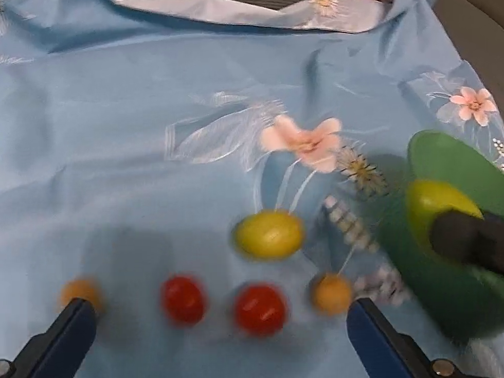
**How much length does the yellow fruit at pixel [272, 233] have? Roughly is fine.**
The longest measurement of the yellow fruit at pixel [272, 233] is around 0.05 m.

**Check whether the width of the yellow fruit at pixel [272, 233] is under 0.02 m. Return a boolean.**
False

**Which sits in front relative to the camera, the blue cloth at pixel [46, 138] or the green bowl at pixel [472, 303]?**
From the camera's viewpoint, the closer of the blue cloth at pixel [46, 138] and the green bowl at pixel [472, 303] is the green bowl.

